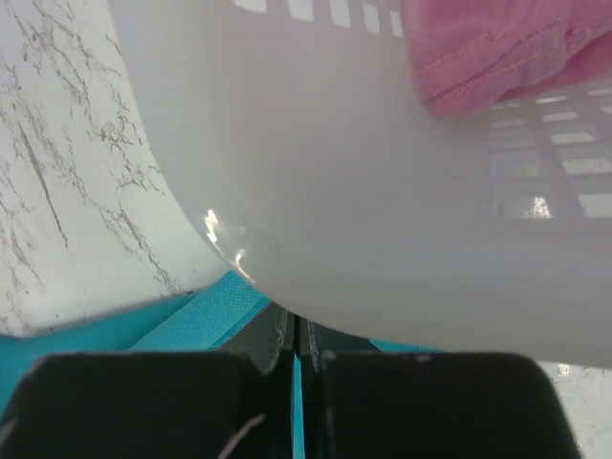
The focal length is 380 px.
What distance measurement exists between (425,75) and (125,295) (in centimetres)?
24.3

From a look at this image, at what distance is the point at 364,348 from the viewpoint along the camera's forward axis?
76 millimetres

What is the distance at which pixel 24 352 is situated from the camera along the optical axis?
33.6 centimetres

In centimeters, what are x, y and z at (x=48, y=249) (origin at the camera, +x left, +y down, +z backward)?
(19.6, 1.4, -28.4)

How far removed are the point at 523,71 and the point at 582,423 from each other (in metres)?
0.15

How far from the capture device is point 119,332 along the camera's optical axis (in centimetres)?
26.0

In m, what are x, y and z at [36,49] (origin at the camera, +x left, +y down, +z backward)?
(0.160, -0.109, -0.222)

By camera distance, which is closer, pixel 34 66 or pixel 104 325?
pixel 34 66

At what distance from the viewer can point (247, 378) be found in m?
0.04

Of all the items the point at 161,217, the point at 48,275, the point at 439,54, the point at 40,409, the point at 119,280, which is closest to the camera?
the point at 40,409

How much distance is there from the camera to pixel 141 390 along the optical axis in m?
0.03

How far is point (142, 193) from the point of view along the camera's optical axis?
219 millimetres

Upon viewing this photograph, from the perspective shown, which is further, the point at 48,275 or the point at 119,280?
the point at 48,275

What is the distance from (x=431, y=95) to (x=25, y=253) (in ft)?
1.12

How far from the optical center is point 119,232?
9.44 inches

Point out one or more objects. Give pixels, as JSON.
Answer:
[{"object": "white basket", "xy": [363, 191]}]

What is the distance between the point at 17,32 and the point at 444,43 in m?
0.26

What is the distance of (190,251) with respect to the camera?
215 mm
